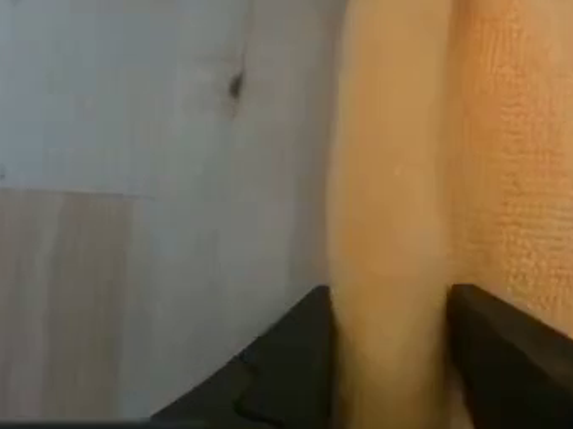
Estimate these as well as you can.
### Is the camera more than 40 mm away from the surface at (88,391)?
yes

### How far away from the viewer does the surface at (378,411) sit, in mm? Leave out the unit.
99

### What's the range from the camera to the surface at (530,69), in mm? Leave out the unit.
116

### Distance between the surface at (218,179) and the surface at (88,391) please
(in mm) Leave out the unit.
46

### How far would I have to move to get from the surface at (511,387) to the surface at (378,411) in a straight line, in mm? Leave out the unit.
30

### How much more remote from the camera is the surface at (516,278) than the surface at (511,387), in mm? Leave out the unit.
34

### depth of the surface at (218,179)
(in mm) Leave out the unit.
112

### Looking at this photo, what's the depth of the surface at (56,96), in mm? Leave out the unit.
113

